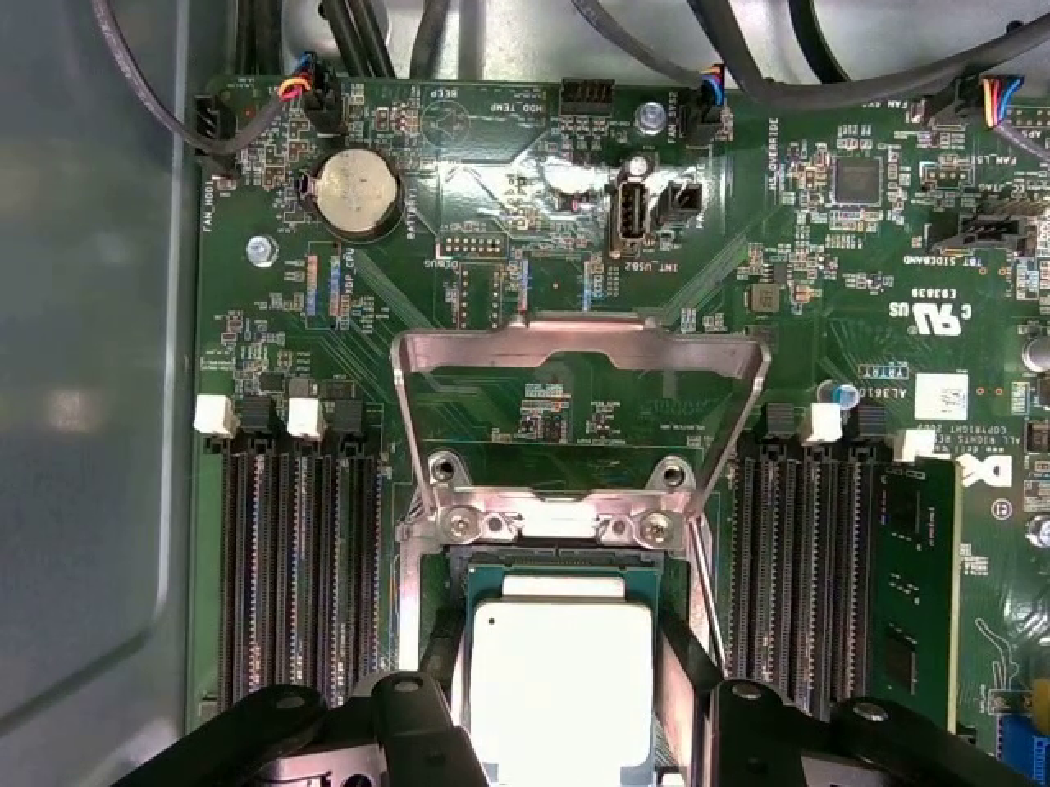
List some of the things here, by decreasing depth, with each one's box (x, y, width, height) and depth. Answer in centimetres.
1. black cable: [409, 0, 41, 79]; 17.5 cm
2. black cable: [254, 0, 30, 75]; 17.5 cm
3. black cable: [235, 0, 19, 75]; 17.3 cm
4. black cable: [349, 0, 48, 79]; 17.1 cm
5. black cable: [322, 0, 49, 77]; 16.9 cm
6. black cable: [789, 0, 59, 84]; 16.3 cm
7. green motherboard: [189, 80, 861, 673]; 16.0 cm
8. black RAM slot: [349, 457, 32, 223]; 15.8 cm
9. black RAM slot: [290, 456, 28, 229]; 15.8 cm
10. black RAM slot: [310, 456, 31, 242]; 15.8 cm
11. black RAM slot: [750, 456, 31, 228]; 15.8 cm
12. black RAM slot: [771, 459, 30, 238]; 15.8 cm
13. black RAM slot: [274, 449, 25, 235]; 15.7 cm
14. black RAM slot: [728, 436, 30, 241]; 15.7 cm
15. black RAM slot: [810, 449, 32, 271]; 15.6 cm
16. black cable: [687, 0, 363, 111]; 15.0 cm
17. black cable: [993, 123, 57, 41]; 14.4 cm
18. black cable: [90, 0, 194, 156]; 12.3 cm
19. black cable: [571, 0, 130, 85]; 12.3 cm

